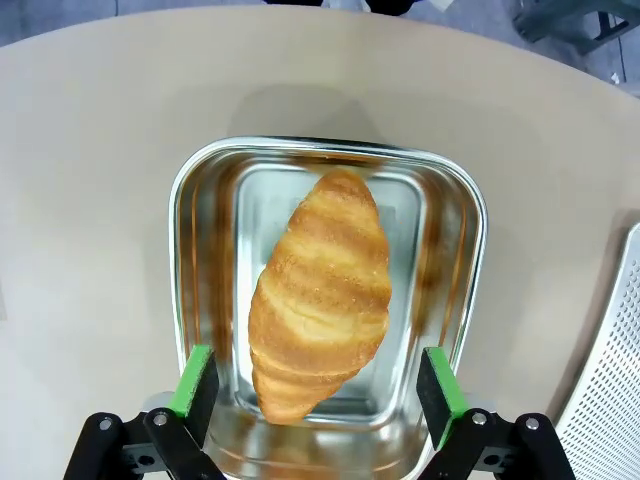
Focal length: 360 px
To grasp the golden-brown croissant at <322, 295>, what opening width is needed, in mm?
roughly 66 millimeters
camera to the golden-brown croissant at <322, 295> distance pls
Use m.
roughly 0.155 meters
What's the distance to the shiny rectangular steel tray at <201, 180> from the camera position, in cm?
roughly 14.8 centimeters
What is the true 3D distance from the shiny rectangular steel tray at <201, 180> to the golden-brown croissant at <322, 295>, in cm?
roughly 7.2 centimeters
